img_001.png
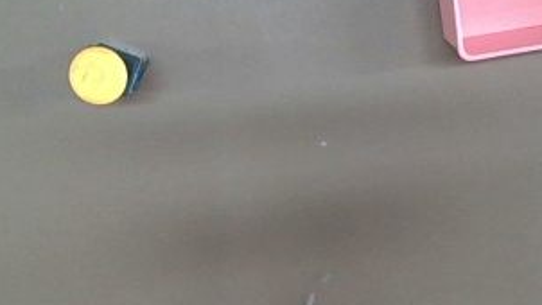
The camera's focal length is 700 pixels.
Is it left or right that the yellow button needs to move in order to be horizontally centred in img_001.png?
right
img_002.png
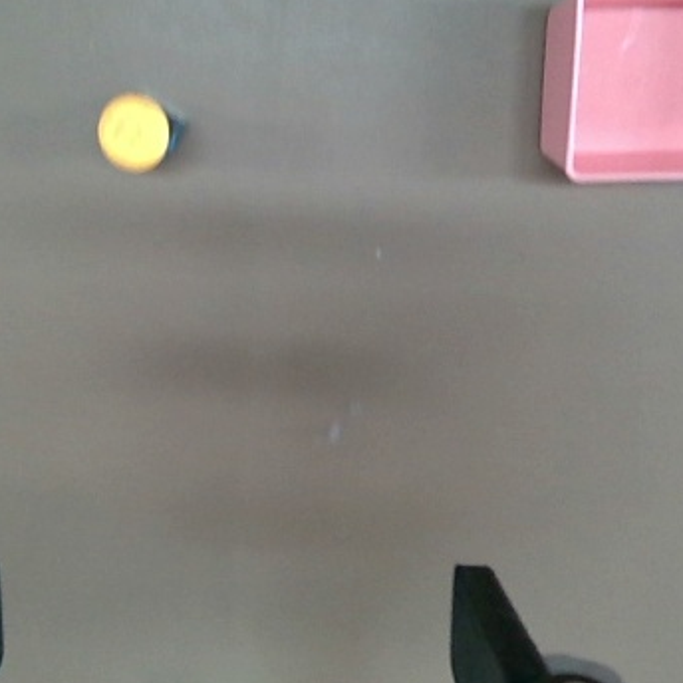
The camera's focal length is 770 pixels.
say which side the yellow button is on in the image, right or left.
left
